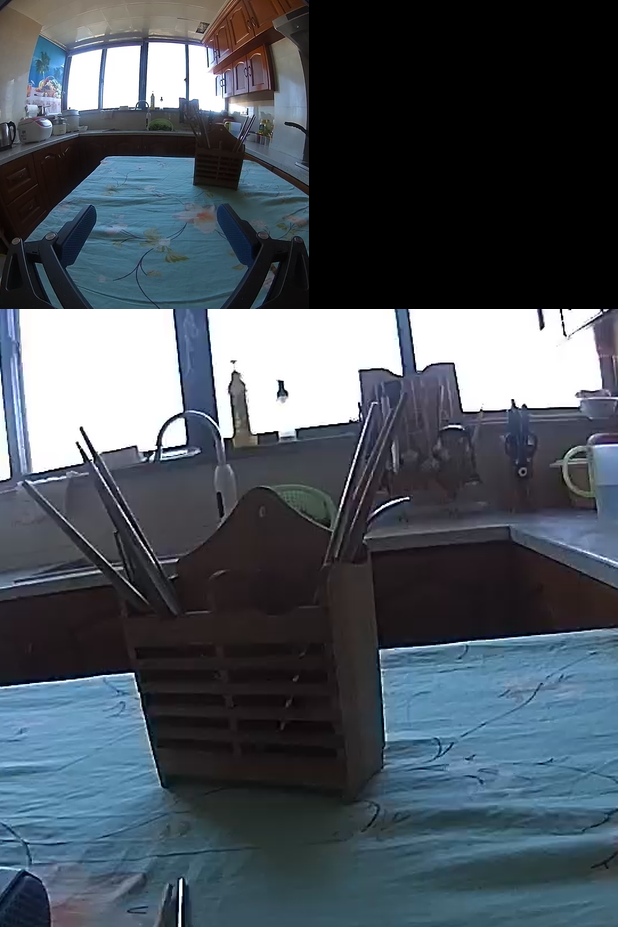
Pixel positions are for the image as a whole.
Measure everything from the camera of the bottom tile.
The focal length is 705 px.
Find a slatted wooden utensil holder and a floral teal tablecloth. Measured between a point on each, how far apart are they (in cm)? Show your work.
Slatted wooden utensil holder: pixel (265, 688), depth: about 38.3 cm
Floral teal tablecloth: pixel (548, 856), depth: about 29.5 cm
Difference in the image plane: about 15.1 cm
Depth difference = 38.3 - 29.5 = 8.8 cm
Total distance = sqrt(difference in the image plane^2 + depth difference^2) = sqrt(15.1^2 + 8.8^2) = 17.5 cm
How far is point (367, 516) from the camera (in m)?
0.378
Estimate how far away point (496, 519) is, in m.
1.416
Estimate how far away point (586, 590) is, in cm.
88.3
